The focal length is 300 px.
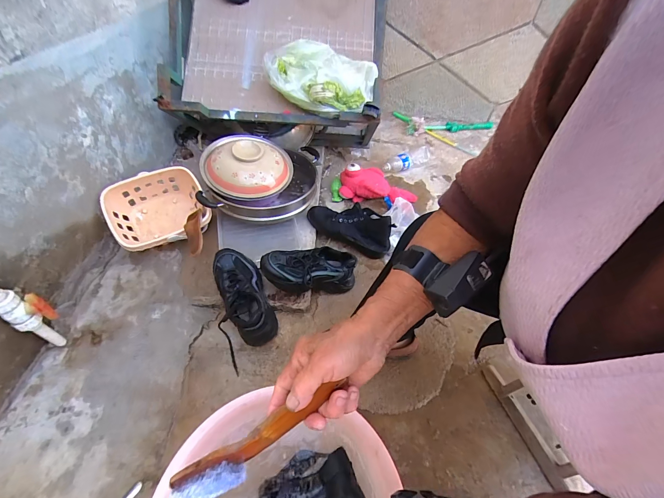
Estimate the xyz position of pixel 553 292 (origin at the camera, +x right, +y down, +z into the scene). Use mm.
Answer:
(157, 31, 214)

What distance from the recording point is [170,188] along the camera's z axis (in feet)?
2.904

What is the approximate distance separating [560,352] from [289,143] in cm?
99.5

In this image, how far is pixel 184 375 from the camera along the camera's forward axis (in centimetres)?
65.8

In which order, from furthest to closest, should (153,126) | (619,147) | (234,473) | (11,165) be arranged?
(153,126) > (11,165) > (234,473) > (619,147)

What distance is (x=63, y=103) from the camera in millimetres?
674

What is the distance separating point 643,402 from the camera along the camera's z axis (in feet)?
0.580

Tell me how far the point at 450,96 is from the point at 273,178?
41.21 inches

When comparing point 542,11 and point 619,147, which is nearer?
point 619,147

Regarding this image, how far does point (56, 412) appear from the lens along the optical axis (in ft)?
1.943

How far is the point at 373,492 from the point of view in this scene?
49.6 centimetres

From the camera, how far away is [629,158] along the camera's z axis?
17.1 centimetres

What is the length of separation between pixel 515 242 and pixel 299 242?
0.710m

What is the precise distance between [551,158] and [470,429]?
614 millimetres

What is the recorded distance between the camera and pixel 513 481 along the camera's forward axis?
0.568 m

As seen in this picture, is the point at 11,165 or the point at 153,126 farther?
the point at 153,126

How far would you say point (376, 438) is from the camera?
20.01 inches

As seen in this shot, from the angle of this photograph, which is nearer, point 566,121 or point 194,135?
point 566,121

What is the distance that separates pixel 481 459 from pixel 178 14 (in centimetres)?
132.3

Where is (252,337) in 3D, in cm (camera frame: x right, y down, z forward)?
(-18.1, 20.3, 69.0)

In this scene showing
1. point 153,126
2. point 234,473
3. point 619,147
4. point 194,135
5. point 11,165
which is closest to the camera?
point 619,147

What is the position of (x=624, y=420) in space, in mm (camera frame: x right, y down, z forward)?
(178, 105, 185)

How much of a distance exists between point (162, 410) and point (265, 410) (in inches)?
9.11
